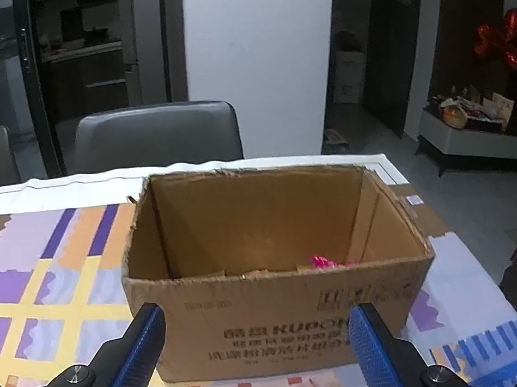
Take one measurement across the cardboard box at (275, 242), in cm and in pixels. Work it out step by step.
Physical span ≈ 20.0 cm
Edges: (271, 170), (284, 373)
Apparent span = √((284 − 271)² + (373 − 170)²) = 203 px
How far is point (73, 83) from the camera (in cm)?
281.7
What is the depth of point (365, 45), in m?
3.09
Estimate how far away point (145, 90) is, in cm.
143.3
